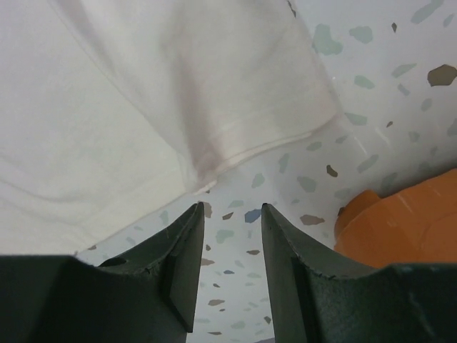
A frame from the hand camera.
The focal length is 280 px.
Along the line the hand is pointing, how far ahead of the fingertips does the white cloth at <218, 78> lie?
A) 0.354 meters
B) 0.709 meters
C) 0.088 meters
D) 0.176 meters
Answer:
C
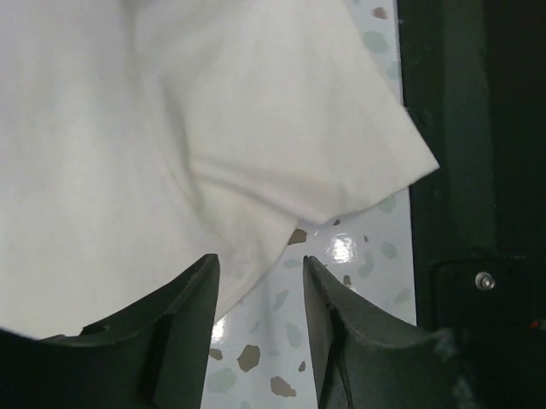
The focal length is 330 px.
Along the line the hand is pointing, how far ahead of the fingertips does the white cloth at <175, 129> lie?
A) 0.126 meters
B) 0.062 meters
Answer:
A
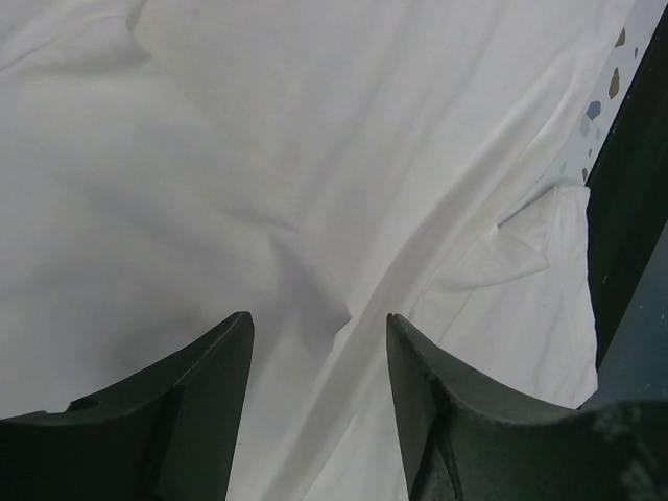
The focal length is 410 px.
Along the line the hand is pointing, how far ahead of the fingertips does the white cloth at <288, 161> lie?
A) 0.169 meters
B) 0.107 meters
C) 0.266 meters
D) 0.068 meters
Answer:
D
